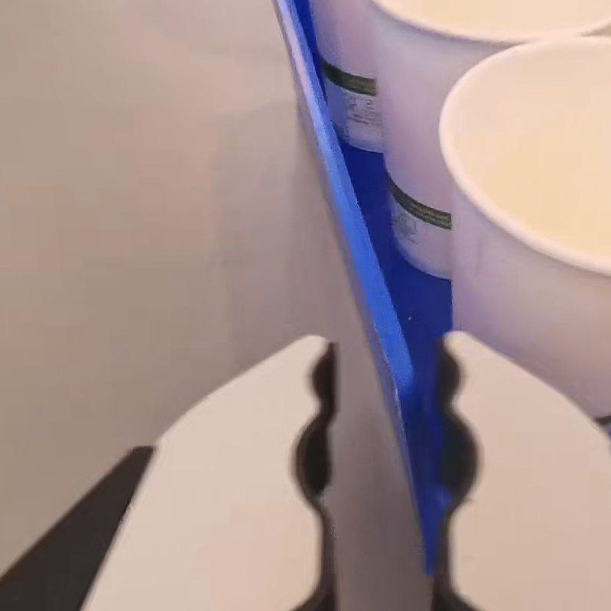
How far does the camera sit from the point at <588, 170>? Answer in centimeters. 16.4cm
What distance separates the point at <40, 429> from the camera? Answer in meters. 0.235m
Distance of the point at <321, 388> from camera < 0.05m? nope
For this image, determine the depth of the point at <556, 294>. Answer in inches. 4.9in
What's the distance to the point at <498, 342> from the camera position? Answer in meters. 0.154m
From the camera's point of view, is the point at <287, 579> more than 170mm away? nope
